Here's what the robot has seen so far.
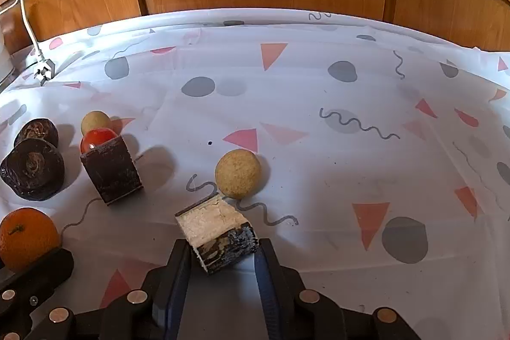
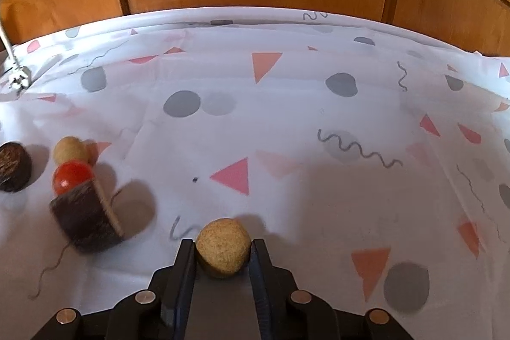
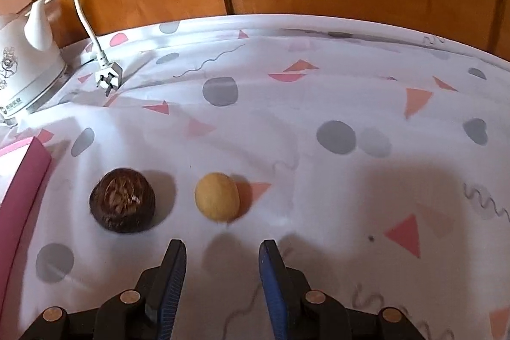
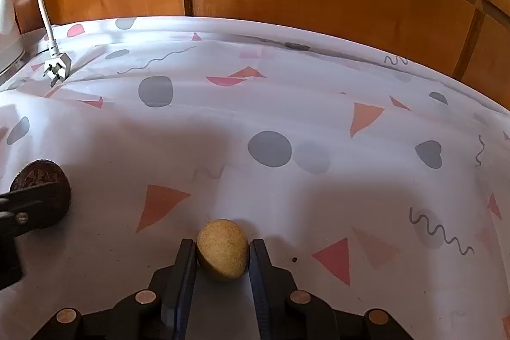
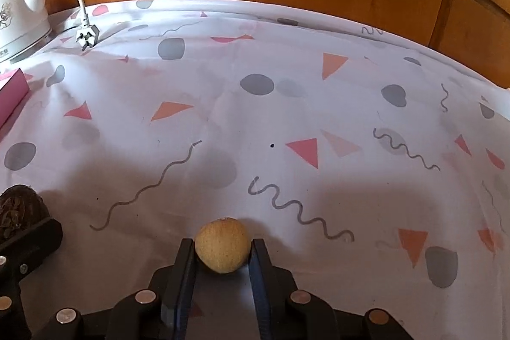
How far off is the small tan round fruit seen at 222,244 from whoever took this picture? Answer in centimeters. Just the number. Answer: 10.9
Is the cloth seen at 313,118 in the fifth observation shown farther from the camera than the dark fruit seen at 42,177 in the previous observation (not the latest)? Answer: Yes.
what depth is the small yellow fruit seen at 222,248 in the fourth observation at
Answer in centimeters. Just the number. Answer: 10.9
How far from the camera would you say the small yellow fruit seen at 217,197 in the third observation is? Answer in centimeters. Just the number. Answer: 14.3
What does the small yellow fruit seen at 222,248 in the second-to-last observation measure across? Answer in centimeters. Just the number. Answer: 2.3
